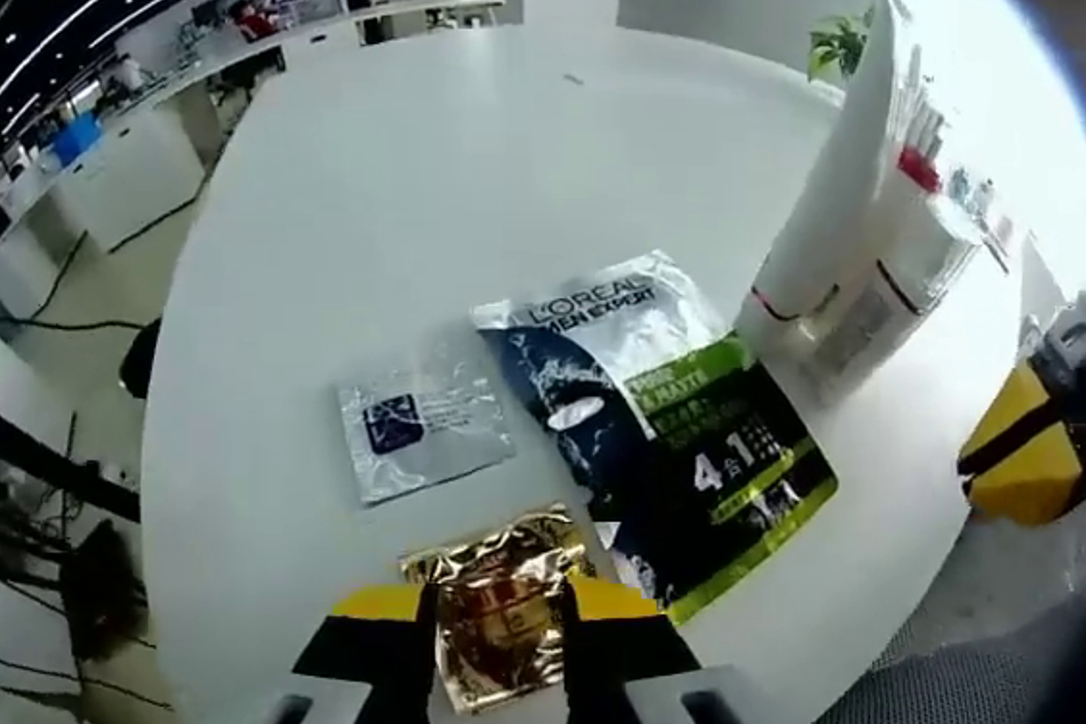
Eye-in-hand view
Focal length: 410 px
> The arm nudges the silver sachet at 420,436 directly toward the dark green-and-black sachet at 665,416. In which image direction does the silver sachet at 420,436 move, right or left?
right
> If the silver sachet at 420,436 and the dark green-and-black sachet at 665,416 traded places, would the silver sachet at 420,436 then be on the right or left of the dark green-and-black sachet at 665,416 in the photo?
right
